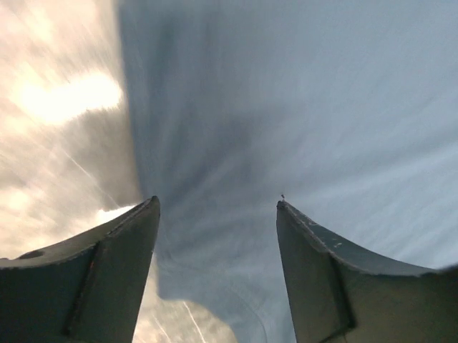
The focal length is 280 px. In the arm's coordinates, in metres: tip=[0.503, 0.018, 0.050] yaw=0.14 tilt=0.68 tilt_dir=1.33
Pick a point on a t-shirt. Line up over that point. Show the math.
T-shirt: at (318, 103)
Going straight down, the gripper lands at: (204, 187)
Offset right in the image ≈ 0.078 m
Offset up in the image ≈ 0.054 m
Image right, in the arm's axes = (cos(yaw), sin(yaw)) = (cos(0.14), sin(0.14)) = (0.990, 0.140)
Image up, in the arm's axes = (-sin(yaw), cos(yaw)) = (-0.140, 0.990)
Move = offset right × image right + offset up × image up = 0.078 × (0.990, 0.140) + 0.054 × (-0.140, 0.990) = (0.070, 0.064) m
Target = tip + move = (0.503, 0.018) + (0.070, 0.064) = (0.573, 0.082) m
Distance to move = √(0.070² + 0.064²) = 0.095 m
Already lined up (within 0.02 m)? 0.095 ≥ 0.02, so no
